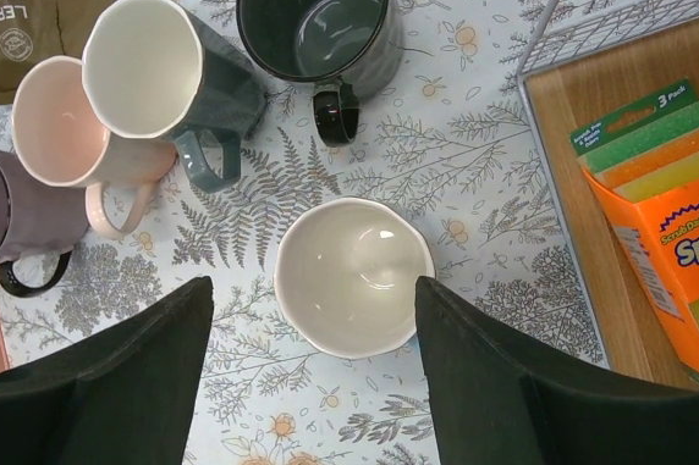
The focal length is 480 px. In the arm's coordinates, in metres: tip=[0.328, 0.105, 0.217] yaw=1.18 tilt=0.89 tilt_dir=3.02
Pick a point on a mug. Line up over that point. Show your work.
Mug: at (163, 77)
Where the gripper would land: (406, 247)
Error right in the image ≈ -0.135 m
Error up in the image ≈ 0.108 m
Image right, in the arm's axes = (cos(yaw), sin(yaw)) = (cos(1.18), sin(1.18)) = (0.381, 0.925)
Image up, in the arm's axes = (-sin(yaw), cos(yaw)) = (-0.925, 0.381)
Move = error right · image right + error up · image up = -0.135 · (0.381, 0.925) + 0.108 · (-0.925, 0.381) = (-0.151, -0.084) m
Target = tip + move = (0.328, 0.105) + (-0.151, -0.084) = (0.177, 0.021) m
Length of the move = √((-0.151)² + (-0.084)²) = 0.173 m
Lined up already (within 0.02 m)? 0.173 ≥ 0.02, so no
